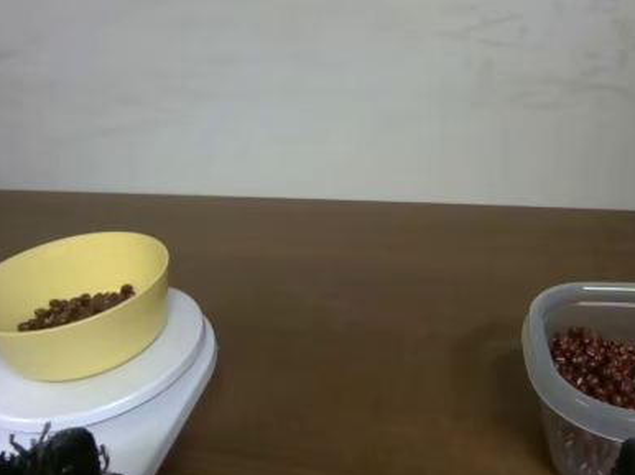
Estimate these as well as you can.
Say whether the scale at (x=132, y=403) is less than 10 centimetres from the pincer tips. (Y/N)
N

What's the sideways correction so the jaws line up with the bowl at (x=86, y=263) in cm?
left 19.8

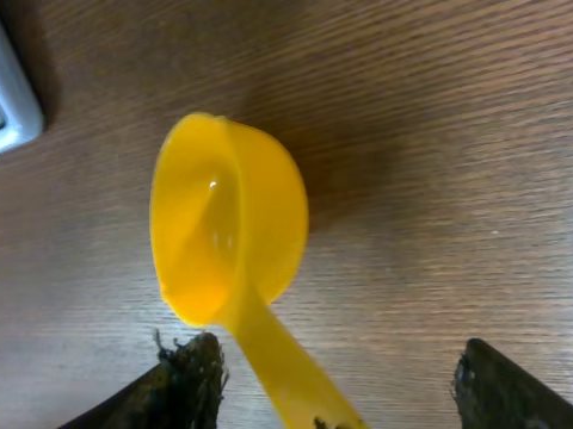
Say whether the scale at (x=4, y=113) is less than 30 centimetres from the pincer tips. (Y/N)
Y

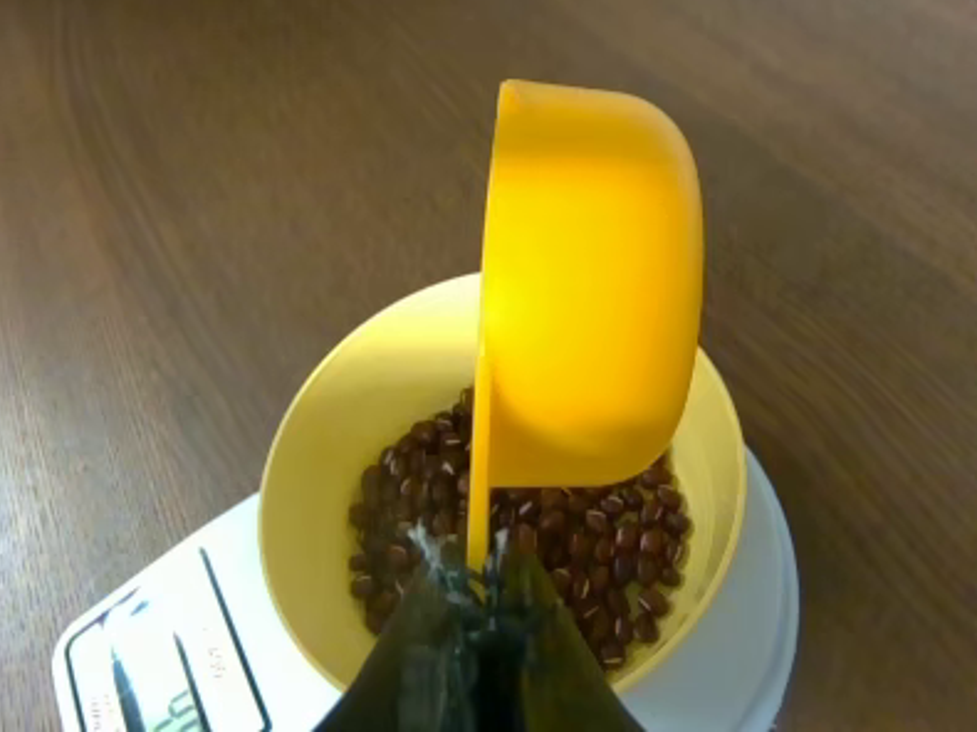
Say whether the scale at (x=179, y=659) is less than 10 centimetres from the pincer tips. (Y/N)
N

